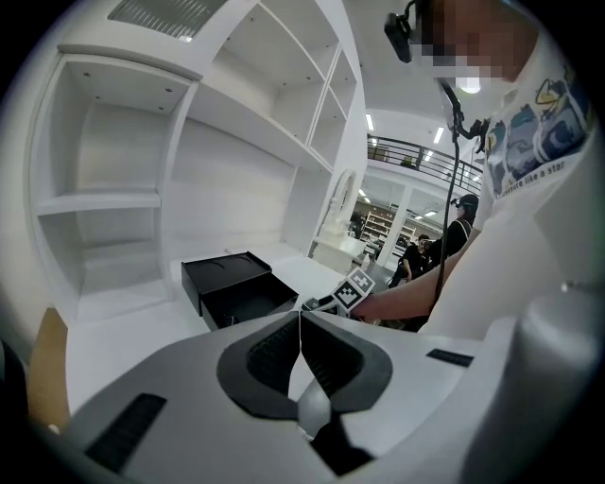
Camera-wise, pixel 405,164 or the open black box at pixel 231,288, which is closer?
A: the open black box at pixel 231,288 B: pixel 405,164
A
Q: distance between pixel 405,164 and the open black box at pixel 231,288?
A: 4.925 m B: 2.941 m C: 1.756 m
A
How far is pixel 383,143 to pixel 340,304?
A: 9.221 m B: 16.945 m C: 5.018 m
C
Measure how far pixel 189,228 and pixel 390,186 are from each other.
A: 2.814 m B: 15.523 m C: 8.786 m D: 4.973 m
D
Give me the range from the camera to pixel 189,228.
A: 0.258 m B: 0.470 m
B
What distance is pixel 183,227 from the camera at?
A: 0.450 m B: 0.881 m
A
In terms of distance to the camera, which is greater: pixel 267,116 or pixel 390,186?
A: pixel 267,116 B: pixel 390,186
B
